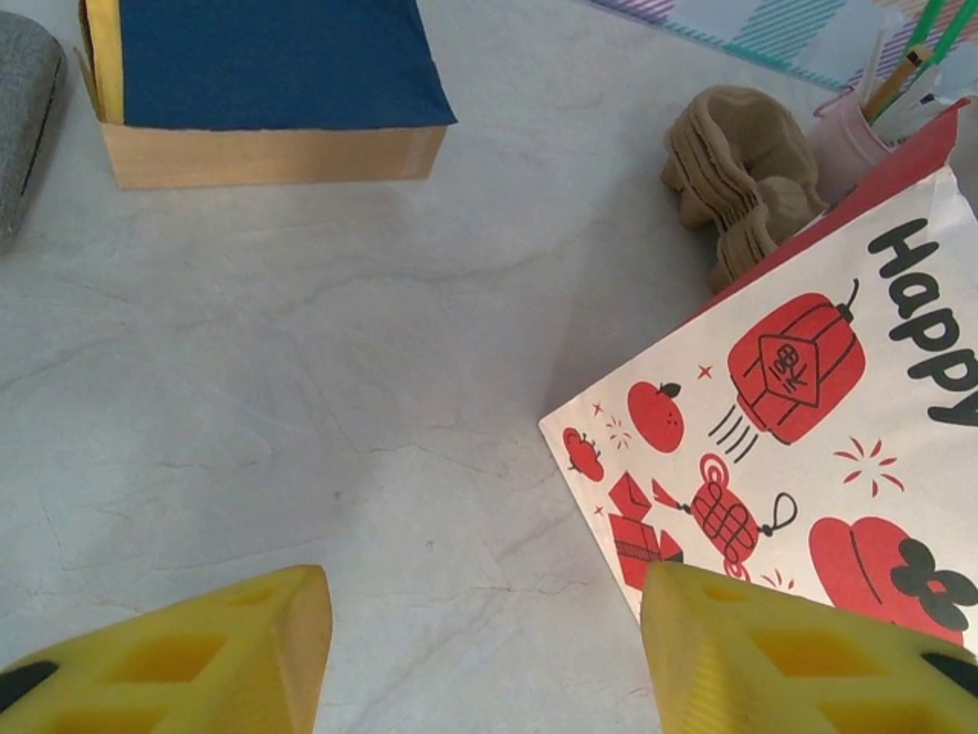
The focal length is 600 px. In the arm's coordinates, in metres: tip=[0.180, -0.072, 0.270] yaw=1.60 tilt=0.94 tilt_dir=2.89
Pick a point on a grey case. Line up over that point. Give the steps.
Grey case: at (32, 57)
Going straight down, the gripper lands at: (309, 634)
Error right in the picture ≈ -0.192 m
Error up in the picture ≈ 0.301 m
Picture right, in the arm's axes = (cos(yaw), sin(yaw)) = (cos(1.60), sin(1.60)) = (-0.029, 1.000)
Picture up, in the arm's axes = (-sin(yaw), cos(yaw)) = (-1.000, -0.029)
Move = error right × picture right + error up × picture up = -0.192 × (-0.029, 1.000) + 0.301 × (-1.000, -0.029) = (-0.295, -0.201) m
Target = tip + move = (0.180, -0.072) + (-0.295, -0.201) = (-0.115, -0.273) m
Length of the move = √((-0.295)² + (-0.201)²) = 0.357 m
Lined up before the move (within 0.02 m)? 0.357 ≥ 0.02, so no
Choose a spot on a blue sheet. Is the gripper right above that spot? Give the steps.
Blue sheet: at (208, 64)
Going straight down, the gripper lands at: (309, 634)
Error right in the picture ≈ -0.105 m
Error up in the picture ≈ 0.331 m
Picture right, in the arm's axes = (cos(yaw), sin(yaw)) = (cos(1.60), sin(1.60)) = (-0.029, 1.000)
Picture up, in the arm's axes = (-sin(yaw), cos(yaw)) = (-1.000, -0.029)
Move = error right × picture right + error up × picture up = -0.105 × (-0.029, 1.000) + 0.331 × (-1.000, -0.029) = (-0.328, -0.115) m
Target = tip + move = (0.180, -0.072) + (-0.328, -0.115) = (-0.148, -0.187) m
Length of the move = √((-0.328)² + (-0.115)²) = 0.348 m
Lined up (within 0.02 m)? 0.348 ≥ 0.02, so no
